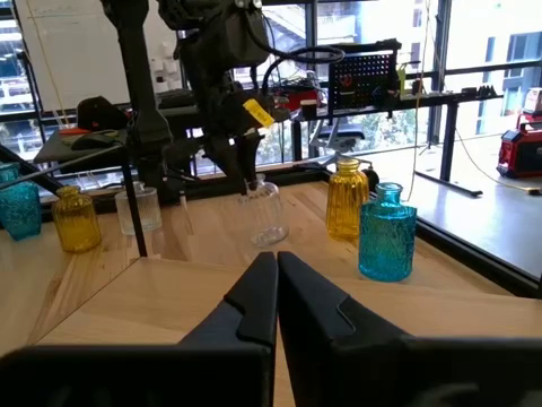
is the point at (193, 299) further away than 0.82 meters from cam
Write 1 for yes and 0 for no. 0
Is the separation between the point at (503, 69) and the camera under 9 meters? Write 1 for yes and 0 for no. 1
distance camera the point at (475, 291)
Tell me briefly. 0.42 meters from the camera.
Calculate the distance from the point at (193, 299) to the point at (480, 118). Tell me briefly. About 4.23 meters.
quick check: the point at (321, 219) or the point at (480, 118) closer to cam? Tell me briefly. The point at (321, 219).
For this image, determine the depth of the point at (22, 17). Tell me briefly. Looks like 2.68 meters.
